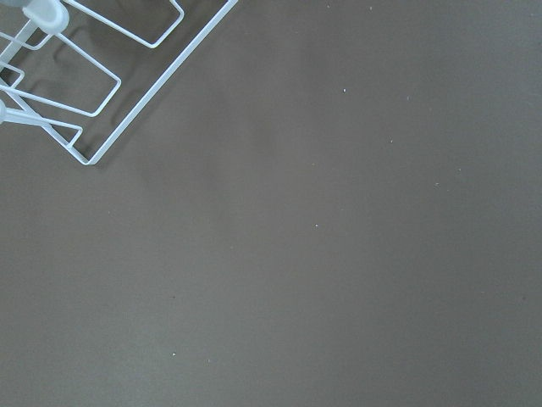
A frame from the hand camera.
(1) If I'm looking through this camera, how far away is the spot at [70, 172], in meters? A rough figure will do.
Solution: 0.39 m
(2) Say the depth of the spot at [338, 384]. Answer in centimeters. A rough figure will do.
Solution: 41 cm
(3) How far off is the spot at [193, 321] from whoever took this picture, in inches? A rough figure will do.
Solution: 16 in
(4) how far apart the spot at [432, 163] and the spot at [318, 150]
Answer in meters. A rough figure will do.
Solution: 0.11 m
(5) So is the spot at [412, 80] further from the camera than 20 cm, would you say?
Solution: yep
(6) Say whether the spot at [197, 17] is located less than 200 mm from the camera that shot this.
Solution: nope
